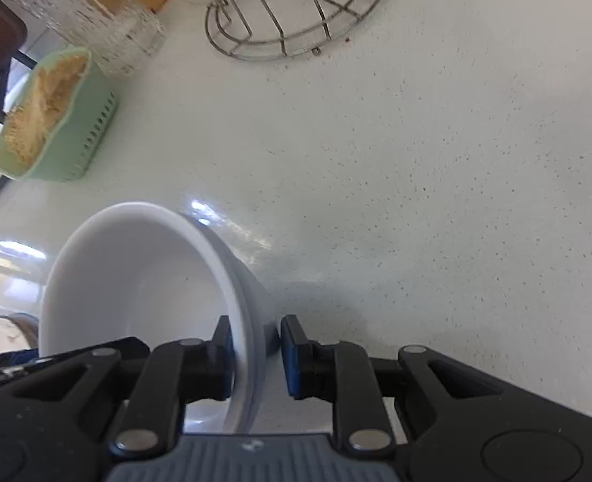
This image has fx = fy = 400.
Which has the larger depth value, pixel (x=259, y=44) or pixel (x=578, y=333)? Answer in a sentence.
For pixel (x=259, y=44) versus pixel (x=578, y=333), the deeper object is pixel (x=259, y=44).

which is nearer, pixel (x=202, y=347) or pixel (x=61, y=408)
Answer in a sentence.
The nearer to the camera, of pixel (x=202, y=347) and pixel (x=61, y=408), is pixel (x=61, y=408).

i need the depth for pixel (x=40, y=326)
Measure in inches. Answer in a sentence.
Relative to the camera, pixel (x=40, y=326) sits at a depth of 6.0 inches.

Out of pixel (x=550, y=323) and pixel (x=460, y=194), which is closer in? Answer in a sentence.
Out of pixel (x=550, y=323) and pixel (x=460, y=194), closest to the camera is pixel (x=550, y=323).

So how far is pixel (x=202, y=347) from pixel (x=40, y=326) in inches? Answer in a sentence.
From pixel (x=202, y=347) to pixel (x=40, y=326) it is 4.2 inches.

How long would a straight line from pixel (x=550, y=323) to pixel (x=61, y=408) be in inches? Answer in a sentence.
Between pixel (x=550, y=323) and pixel (x=61, y=408), the distance is 7.9 inches.

